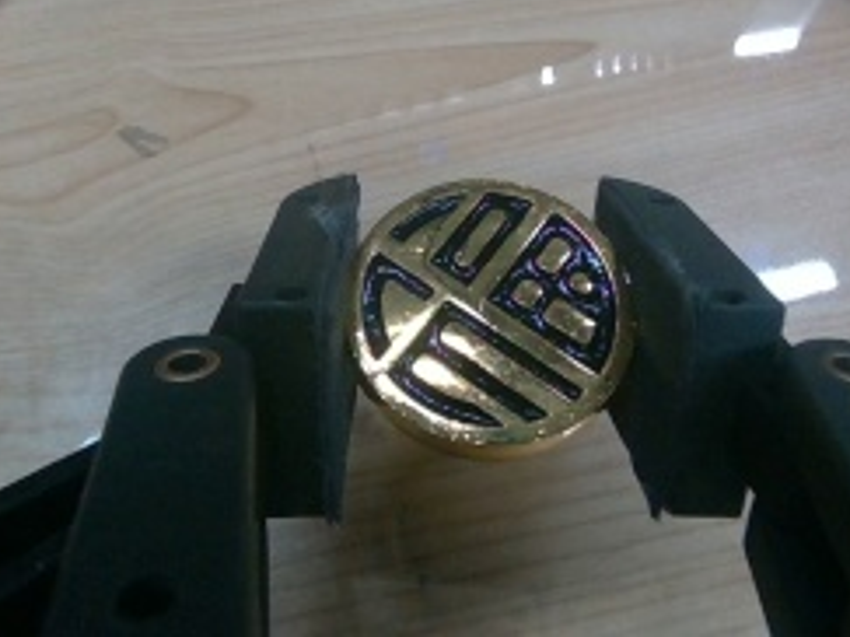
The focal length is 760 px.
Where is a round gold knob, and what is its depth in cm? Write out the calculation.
Position in the image: (491, 330)
Edges: (354, 351), (622, 284)
Size in the image = √((622 − 354)² + (351 − 284)²) = 276 px
Actual size ≈ 3.0 cm
Depth = focal length × actual size / size in the image = 760 × 3.0 / 276 = 8.3 cm
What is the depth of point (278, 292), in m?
0.07
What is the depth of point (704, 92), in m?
0.16
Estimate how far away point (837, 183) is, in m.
0.14
